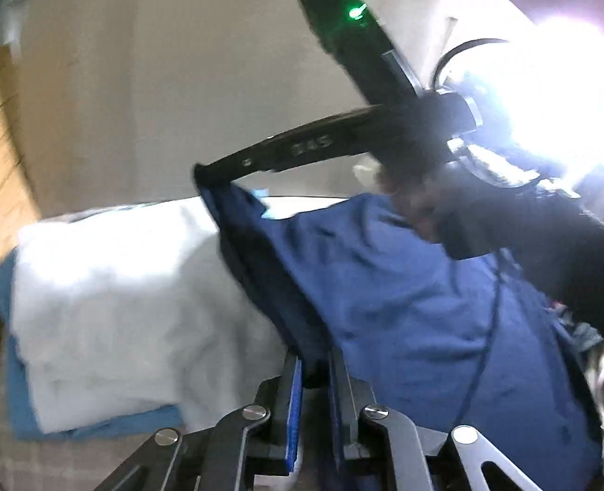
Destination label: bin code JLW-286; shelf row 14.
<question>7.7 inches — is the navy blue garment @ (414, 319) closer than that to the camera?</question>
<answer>no</answer>
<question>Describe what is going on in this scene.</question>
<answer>A dark mechanical arm with a green light is holding up part of a piece of dark fabric, while the jaws of another gripper reach in from the bottom of the view. White cloth lies in a pile to the left, and a very bright light glares at the upper right.</answer>
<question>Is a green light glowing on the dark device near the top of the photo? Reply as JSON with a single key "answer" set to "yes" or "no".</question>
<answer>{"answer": "yes"}</answer>
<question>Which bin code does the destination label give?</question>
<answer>The bin code on the label is JLW-286.</answer>
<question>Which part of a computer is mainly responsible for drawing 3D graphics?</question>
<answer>The graphics card (GPU)</answer>
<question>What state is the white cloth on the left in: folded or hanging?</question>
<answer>Folded</answer>
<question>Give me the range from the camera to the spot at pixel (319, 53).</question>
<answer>around 12.5 inches</answer>
